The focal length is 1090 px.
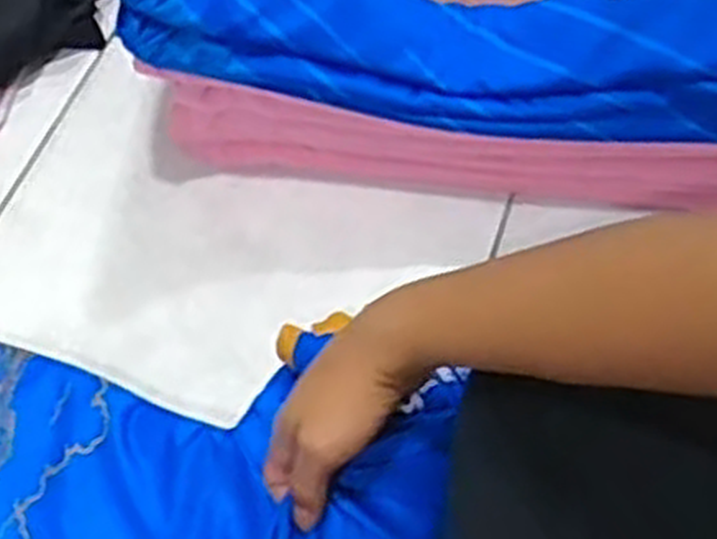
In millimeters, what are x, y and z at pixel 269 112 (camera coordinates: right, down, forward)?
(-72, -128, 877)

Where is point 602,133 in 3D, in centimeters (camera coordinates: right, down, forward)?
(18.9, -10.5, 84.0)

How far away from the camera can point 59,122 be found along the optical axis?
3.166 ft

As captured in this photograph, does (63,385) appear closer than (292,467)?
No

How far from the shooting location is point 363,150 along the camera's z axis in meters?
0.89

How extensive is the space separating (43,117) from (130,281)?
0.656 feet

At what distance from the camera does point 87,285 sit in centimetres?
87.1

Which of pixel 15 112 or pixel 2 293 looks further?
pixel 15 112

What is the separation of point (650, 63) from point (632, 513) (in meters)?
0.34

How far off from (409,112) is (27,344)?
33.9 centimetres

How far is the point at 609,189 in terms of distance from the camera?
2.830ft

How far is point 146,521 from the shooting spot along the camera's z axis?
2.467 ft

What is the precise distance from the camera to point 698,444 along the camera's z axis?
59.5 cm

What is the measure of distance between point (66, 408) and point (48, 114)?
1.006ft

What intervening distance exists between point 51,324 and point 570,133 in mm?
426

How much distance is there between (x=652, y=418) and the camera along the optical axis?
1.956ft

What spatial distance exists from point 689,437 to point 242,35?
42.0 cm

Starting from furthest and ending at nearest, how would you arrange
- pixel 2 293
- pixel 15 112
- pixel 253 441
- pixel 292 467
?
pixel 15 112, pixel 2 293, pixel 253 441, pixel 292 467

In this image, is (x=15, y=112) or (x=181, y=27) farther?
(x=15, y=112)

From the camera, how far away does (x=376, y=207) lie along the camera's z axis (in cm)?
91.1

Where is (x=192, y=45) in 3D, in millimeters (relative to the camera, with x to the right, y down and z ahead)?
(-122, -164, 787)

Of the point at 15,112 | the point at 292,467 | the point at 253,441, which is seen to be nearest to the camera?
the point at 292,467

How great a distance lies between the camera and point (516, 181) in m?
0.88
